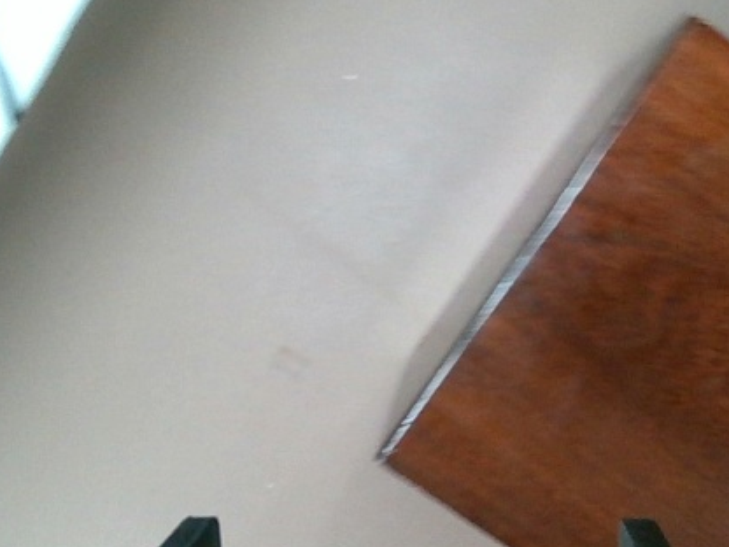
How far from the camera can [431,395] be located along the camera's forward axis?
328mm

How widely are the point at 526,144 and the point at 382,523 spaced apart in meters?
0.329

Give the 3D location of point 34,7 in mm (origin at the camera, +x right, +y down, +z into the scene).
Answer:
(-238, -192, 530)

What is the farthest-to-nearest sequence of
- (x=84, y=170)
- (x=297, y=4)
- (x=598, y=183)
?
(x=84, y=170) → (x=297, y=4) → (x=598, y=183)

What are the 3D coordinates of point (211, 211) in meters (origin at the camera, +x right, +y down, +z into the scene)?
(-0.118, -0.048, 0.551)

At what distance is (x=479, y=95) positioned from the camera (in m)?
0.511

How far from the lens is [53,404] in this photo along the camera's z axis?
58.9cm

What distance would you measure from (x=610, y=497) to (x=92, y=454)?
0.444 meters

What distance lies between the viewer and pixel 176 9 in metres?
0.538

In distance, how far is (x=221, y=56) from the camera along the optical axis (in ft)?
1.760

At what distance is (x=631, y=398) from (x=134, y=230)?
40.8 cm

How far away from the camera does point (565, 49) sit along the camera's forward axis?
0.498 meters

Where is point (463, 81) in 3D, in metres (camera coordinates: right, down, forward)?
(0.075, -0.143, 0.512)

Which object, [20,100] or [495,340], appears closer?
[495,340]

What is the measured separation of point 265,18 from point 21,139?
215 mm

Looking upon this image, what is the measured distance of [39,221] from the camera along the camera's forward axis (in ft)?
1.877

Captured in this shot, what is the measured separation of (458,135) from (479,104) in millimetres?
28

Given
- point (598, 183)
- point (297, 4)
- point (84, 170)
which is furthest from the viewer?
point (84, 170)

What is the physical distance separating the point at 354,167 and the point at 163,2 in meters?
0.188

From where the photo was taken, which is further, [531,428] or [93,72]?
[93,72]

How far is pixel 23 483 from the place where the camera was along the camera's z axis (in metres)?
0.601

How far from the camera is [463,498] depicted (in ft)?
1.086

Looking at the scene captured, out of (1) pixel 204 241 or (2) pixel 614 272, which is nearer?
(2) pixel 614 272
